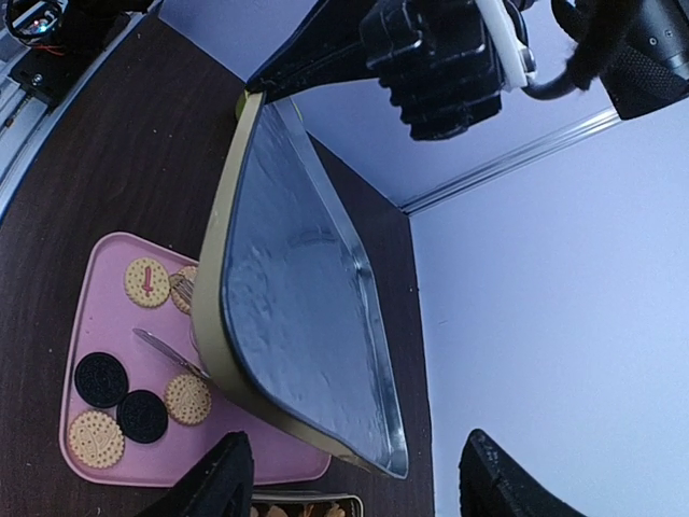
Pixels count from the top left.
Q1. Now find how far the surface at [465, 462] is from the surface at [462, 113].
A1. 91 mm

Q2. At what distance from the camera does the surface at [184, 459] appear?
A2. 271 mm

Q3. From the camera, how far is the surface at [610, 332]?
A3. 519 mm

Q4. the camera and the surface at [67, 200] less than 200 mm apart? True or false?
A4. false

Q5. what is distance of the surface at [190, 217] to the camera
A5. 377 mm

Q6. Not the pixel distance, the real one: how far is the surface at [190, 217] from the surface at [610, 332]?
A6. 674 mm

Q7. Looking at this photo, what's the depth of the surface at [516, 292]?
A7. 669 mm

